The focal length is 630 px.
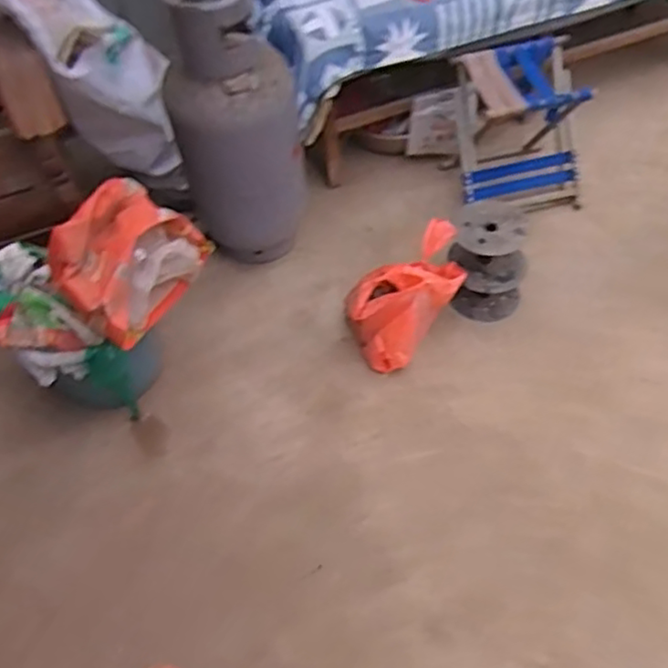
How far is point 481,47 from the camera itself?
1.912 meters

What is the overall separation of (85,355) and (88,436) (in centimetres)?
29.1

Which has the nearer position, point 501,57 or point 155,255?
point 155,255

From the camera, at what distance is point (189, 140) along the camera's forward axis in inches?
67.21

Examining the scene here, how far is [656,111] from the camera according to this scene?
238.2cm

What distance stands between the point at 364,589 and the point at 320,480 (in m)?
0.282

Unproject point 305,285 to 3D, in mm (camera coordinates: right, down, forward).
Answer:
(-77, -123, 1880)

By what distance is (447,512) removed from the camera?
4.595 ft

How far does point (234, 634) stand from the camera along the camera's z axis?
1.252 metres

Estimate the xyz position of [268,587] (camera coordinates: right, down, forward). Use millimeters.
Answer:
(-140, 555, 1309)

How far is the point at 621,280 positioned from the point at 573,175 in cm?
39.9

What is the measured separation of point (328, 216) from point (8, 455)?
1143 millimetres

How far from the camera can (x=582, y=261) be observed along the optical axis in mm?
1854

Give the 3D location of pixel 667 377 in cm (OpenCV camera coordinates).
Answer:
(85.6, 12.0, 158.5)

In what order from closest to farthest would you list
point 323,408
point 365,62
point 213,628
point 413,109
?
1. point 213,628
2. point 323,408
3. point 365,62
4. point 413,109

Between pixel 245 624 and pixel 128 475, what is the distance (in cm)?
47.3

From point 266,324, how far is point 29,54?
0.791 m

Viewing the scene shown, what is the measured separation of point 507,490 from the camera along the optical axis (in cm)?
142.3

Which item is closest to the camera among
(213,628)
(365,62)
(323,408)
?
(213,628)

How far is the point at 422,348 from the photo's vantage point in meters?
1.699

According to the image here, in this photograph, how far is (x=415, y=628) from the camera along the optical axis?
122.4 centimetres

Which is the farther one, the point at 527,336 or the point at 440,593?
the point at 527,336

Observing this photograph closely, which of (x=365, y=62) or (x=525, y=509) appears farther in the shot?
(x=365, y=62)
